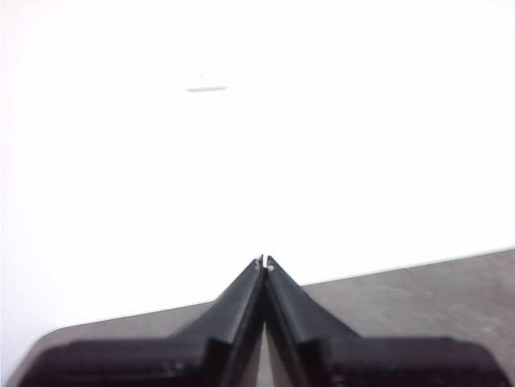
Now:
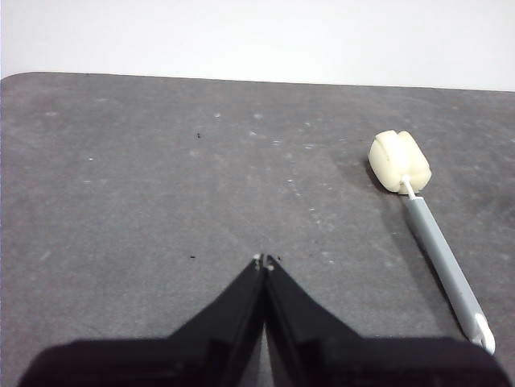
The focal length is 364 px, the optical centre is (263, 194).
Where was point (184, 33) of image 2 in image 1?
[182, 272]
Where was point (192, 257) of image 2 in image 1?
out of view
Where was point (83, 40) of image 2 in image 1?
[96, 295]
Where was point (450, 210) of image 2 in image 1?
out of view
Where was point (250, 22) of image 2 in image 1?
[235, 252]
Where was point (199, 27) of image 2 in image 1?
[194, 265]
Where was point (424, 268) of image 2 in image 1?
out of view
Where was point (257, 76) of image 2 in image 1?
hidden
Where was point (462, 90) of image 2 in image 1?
[425, 265]
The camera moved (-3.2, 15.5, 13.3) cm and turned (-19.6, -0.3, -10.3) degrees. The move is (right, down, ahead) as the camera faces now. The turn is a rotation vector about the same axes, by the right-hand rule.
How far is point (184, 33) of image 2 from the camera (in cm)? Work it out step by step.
Match in image 1: (182, 272)
Lens distortion: small
Corrected for the turn = (182, 272) rotated by (19.6, 0.3, 10.3) degrees = (183, 131)
Parallax in y = 131 - 33 = 98 px
Pixels from centre = 131 - 194 = -63 px
Depth = (focal length × move down - pixels from centre × move ahead) / parallax = (364 × 15.5 - (-63) × 13.3) / 98 = (5642 - (-837.9)) / 98 = 6479.9 / 98 = 66.1 cm
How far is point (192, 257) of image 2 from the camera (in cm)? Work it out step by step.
Match in image 1: out of view, so can't triangulate
Depth by eye ≈ 30.4 cm
